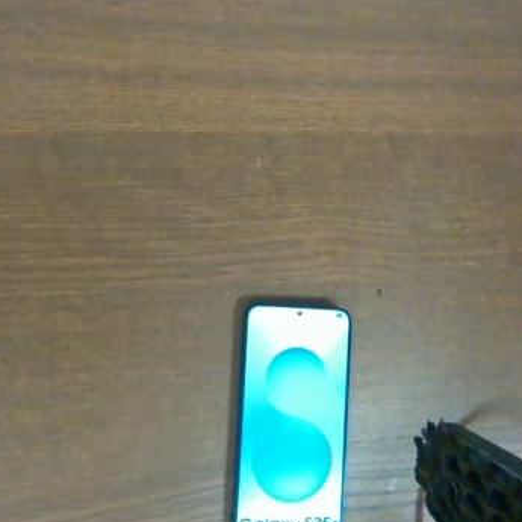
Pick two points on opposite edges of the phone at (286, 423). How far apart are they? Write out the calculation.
Physical span ≈ 7.4 cm
Opposite edges: (239, 422), (345, 426)
Span in the image = √((345 - 239)² + (426 - 422)²) = 106 px
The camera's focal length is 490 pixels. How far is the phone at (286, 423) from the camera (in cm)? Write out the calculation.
Depth = focal length × physical span / span in the image = 490 × 7.4 / 106 = 34.2 cm
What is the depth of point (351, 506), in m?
0.343
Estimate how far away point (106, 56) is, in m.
0.330
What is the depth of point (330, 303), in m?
0.350
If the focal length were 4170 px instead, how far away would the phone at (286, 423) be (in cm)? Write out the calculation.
Depth = focal length × physical span / span in the image = 4170 × 7.4 / 106 = 291.1 cm
